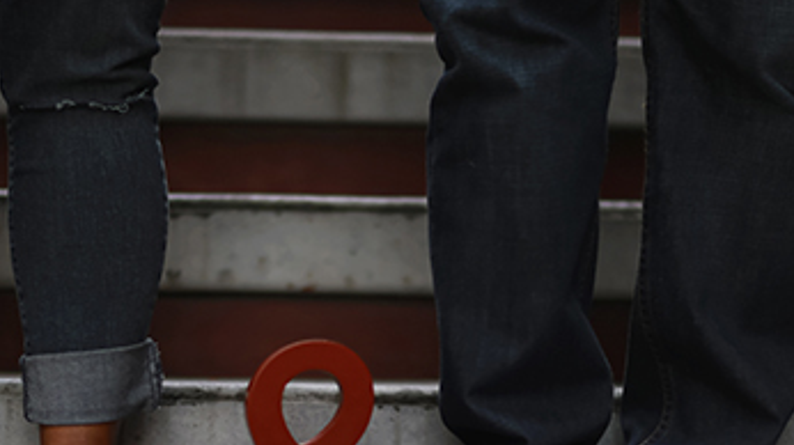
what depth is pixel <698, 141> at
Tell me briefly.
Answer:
It's roughly 1.24 meters from the lens.
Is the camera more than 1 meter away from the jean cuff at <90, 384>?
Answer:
yes
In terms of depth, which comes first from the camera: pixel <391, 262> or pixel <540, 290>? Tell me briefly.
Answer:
That's pixel <540, 290>.
